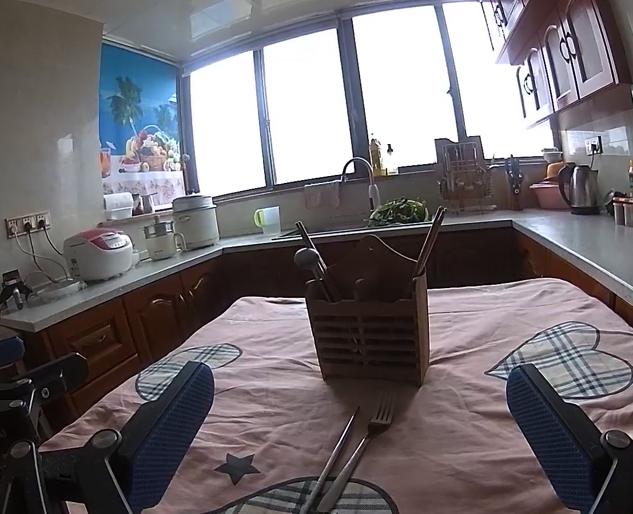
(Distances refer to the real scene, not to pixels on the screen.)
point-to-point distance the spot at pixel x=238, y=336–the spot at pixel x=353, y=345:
0.303 m
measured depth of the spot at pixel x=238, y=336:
0.662 m
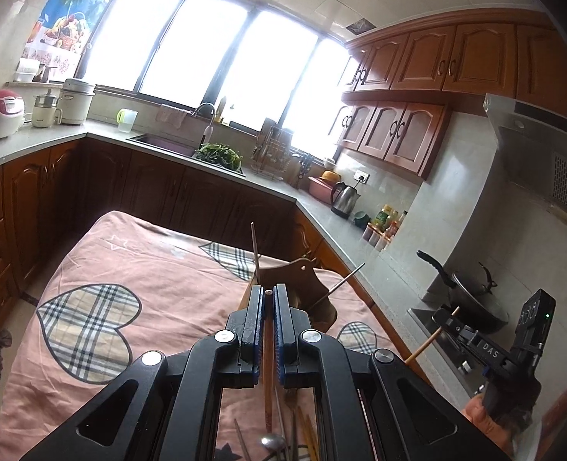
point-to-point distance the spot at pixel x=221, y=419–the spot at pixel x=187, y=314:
0.206 m
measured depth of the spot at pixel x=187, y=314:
0.389 m
